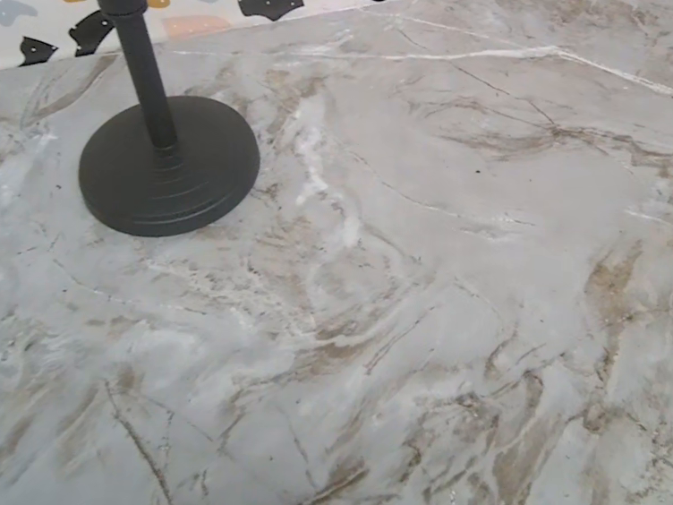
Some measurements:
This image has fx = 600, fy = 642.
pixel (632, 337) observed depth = 31.8 centimeters.
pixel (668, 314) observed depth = 32.5 centimeters.
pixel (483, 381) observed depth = 30.8 centimeters.
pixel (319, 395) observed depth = 30.9 centimeters.
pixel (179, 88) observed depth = 46.7 centimeters.
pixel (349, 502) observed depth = 27.7 centimeters.
